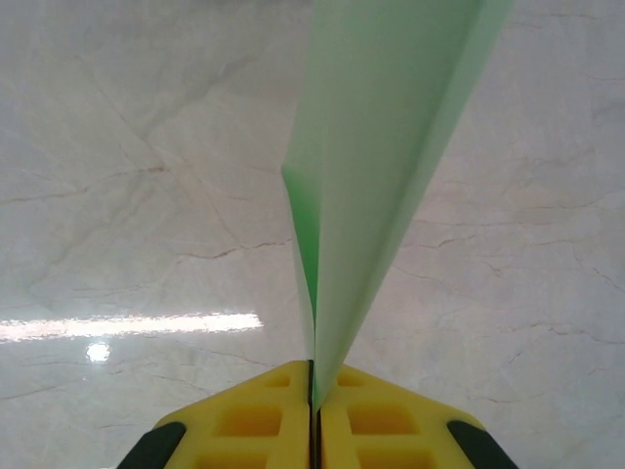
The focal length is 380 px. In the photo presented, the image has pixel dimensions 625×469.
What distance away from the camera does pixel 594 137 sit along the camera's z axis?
0.259 metres

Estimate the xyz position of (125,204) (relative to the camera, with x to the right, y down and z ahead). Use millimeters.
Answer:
(-90, -15, 188)

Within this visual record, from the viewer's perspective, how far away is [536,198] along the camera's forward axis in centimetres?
25.9

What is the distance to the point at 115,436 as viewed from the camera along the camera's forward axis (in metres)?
0.220

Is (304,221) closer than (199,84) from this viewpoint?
No

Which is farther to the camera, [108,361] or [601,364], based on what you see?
[601,364]

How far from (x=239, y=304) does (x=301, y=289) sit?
3.7cm

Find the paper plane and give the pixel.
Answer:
(391, 147)

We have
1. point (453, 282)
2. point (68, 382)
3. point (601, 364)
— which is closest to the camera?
point (68, 382)

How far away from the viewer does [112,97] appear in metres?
0.174

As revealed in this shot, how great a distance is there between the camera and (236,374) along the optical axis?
0.758ft

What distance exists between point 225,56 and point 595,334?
0.352 m

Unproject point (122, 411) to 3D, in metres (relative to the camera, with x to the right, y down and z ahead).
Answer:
(-0.106, 0.100, 0.217)

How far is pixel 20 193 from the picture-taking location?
17.4 cm

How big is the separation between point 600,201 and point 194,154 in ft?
0.928

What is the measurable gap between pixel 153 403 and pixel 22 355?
0.072 m

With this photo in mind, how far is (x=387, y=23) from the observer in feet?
0.637

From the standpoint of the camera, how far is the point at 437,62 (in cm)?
21.0
